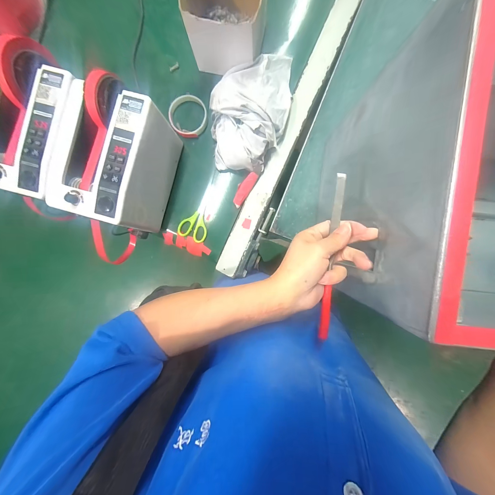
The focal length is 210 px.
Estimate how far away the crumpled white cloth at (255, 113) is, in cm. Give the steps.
Opposite edges: (261, 54), (261, 170)
Real size ≈ 23.8 cm
Size in the image = 170 − 54 = 116 px
Depth = focal length × real size ÷ size in the image = 210 × 23.8 ÷ 116 = 43.1 cm
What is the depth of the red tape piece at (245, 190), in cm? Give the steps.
Opposite edges: (255, 172), (234, 205)
Real size ≈ 8.4 cm
Size in the image = √((255 − 234)² + (205 − 172)²) = 39 px
Depth = focal length × real size ÷ size in the image = 210 × 8.4 ÷ 39 = 45.2 cm
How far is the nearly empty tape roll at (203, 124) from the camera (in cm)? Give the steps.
Opposite edges: (188, 94), (188, 138)
Real size ≈ 9.6 cm
Size in the image = 138 − 94 = 44 px
Depth = focal length × real size ÷ size in the image = 210 × 9.6 ÷ 44 = 45.8 cm
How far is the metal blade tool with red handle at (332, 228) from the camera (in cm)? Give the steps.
Opposite edges: (341, 173), (322, 341)
Real size ≈ 18.7 cm
Size in the image = √((341 − 322)² + (341 − 173)²) = 169 px
Depth = focal length × real size ÷ size in the image = 210 × 18.7 ÷ 169 = 23.2 cm
